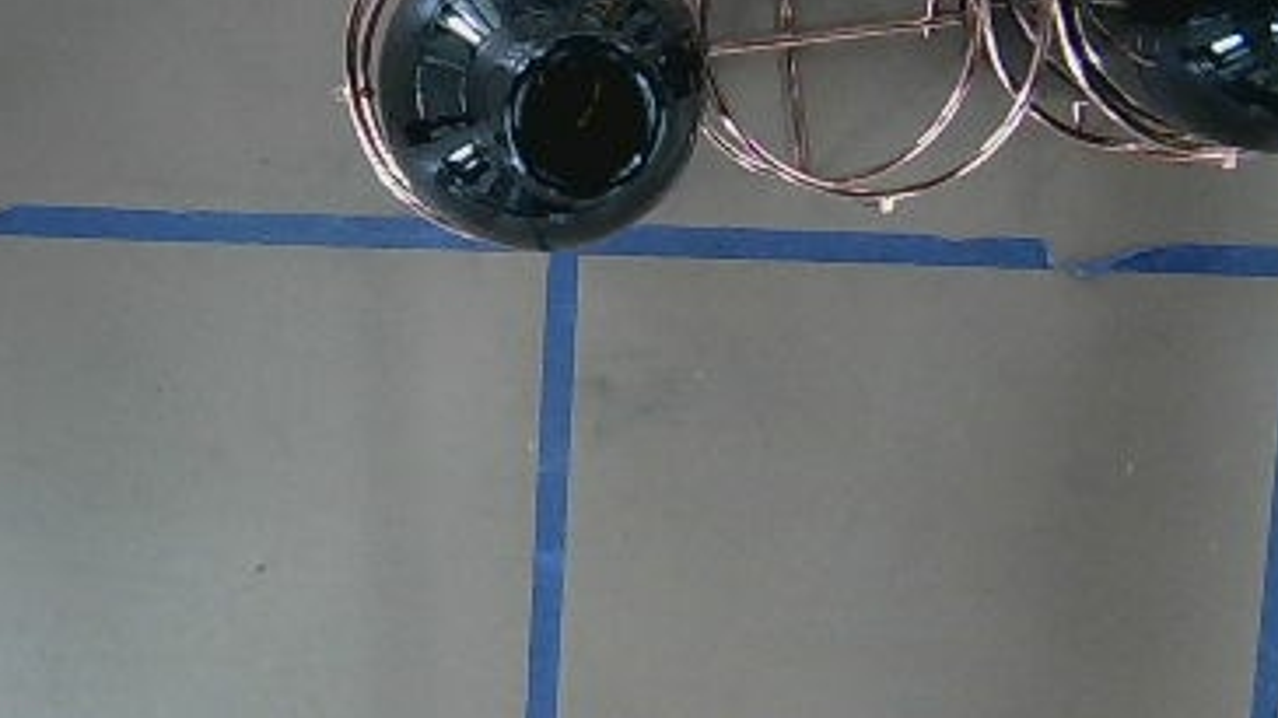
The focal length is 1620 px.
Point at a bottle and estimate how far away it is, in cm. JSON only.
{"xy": [544, 47], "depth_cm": 24.9}
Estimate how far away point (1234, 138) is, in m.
0.358
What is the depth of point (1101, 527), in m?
0.520
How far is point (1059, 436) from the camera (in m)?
0.516
